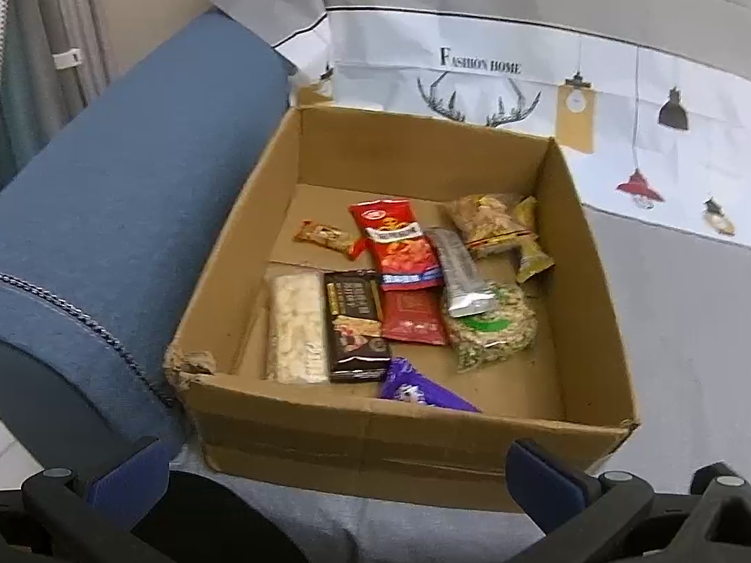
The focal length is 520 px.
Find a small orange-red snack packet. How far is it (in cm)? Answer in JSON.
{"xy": [314, 232], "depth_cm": 49.1}
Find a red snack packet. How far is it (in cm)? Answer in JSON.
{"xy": [407, 261], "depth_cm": 46.7}
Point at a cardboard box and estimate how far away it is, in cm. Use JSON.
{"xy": [566, 393], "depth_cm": 37.3}
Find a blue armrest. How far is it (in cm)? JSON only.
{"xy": [58, 305], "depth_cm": 28.1}
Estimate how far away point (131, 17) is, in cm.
87.2
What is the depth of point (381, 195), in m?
0.55
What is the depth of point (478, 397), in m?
0.39
